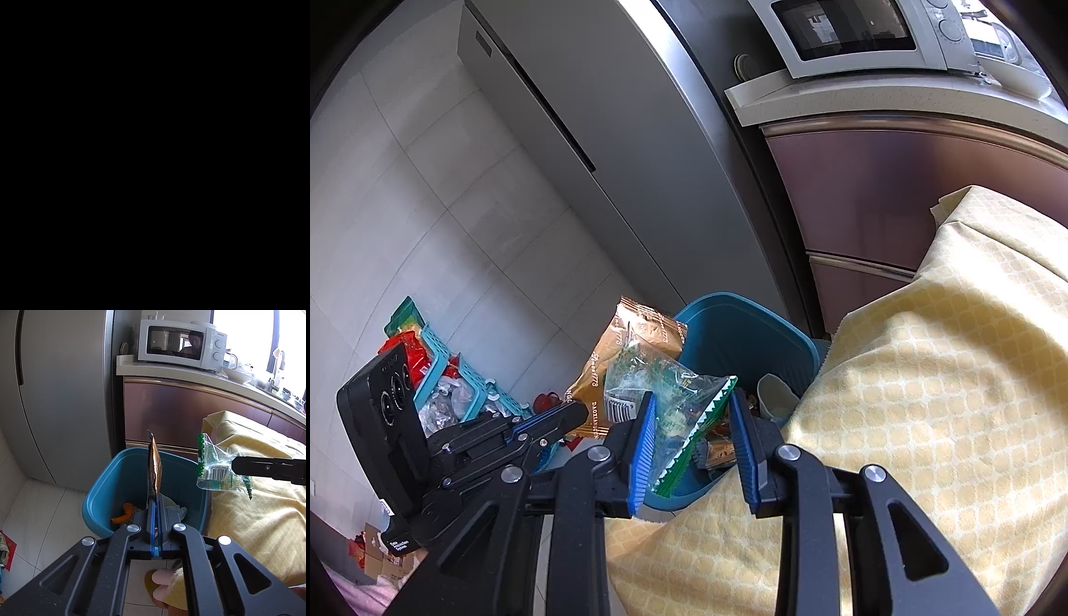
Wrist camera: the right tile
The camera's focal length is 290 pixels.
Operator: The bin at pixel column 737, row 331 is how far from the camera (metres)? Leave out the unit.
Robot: 0.341
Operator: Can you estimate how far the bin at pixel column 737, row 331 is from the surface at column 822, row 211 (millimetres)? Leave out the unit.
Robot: 379
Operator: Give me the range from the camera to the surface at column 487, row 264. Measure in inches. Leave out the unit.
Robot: 39.5
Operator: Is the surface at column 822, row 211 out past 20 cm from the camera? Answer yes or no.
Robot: Yes
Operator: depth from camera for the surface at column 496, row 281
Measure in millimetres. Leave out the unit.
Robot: 1050
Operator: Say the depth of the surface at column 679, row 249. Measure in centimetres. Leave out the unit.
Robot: 85.7
